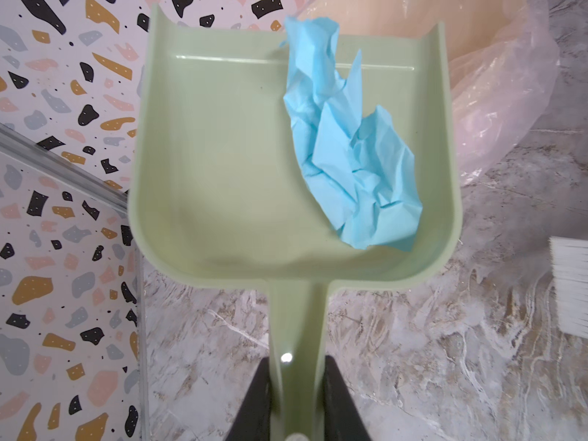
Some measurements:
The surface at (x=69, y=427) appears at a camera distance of 39.0 centimetres.
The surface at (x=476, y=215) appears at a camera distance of 40.4 centimetres.
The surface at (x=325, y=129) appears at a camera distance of 11.3 centimetres.
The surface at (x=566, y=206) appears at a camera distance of 37.2 centimetres.
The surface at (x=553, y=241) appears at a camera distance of 24.7 centimetres.
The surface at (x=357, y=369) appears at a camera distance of 37.3 centimetres.
